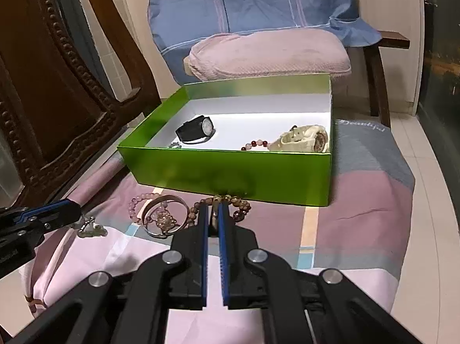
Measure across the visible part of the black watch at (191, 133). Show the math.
True span: about 6.3 cm
Edge pixels: (179, 139), (212, 123)
Apparent span = sqrt((212 - 179)^2 + (139 - 123)^2) = 37 px
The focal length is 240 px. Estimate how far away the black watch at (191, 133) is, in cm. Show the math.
Distance = focal length * true span / apparent span = 240 * 6.3 / 37 = 40.9 cm
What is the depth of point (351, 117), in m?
1.066
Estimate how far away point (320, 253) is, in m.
0.195
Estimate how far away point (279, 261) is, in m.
0.070
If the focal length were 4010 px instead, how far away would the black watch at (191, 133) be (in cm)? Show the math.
Distance = focal length * true span / apparent span = 4010 * 6.3 / 37 = 682.8 cm
